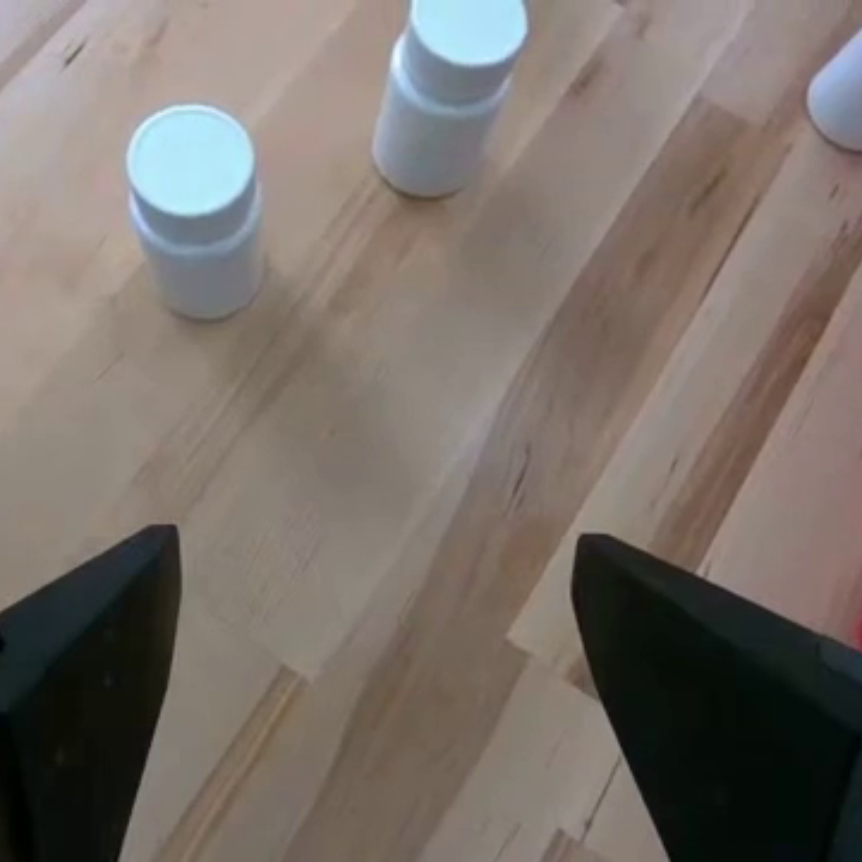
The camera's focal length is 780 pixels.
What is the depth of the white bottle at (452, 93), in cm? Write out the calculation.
True size ≈ 3.7 cm
Opposite edges: (390, 72), (499, 109)
Size in the image = √((499 − 390)² + (109 − 72)²) = 115 px
Depth = focal length × true size ÷ size in the image = 780 × 3.7 ÷ 115 = 25.1 cm
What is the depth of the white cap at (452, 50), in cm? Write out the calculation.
True size ≈ 3.5 cm
Opposite edges: (403, 50), (520, 50)
Size in the image = 520 − 403 = 117 px
Depth = focal length × true size ÷ size in the image = 780 × 3.5 ÷ 117 = 23.3 cm
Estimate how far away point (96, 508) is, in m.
0.258
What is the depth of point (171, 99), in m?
0.298
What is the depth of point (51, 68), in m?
0.298
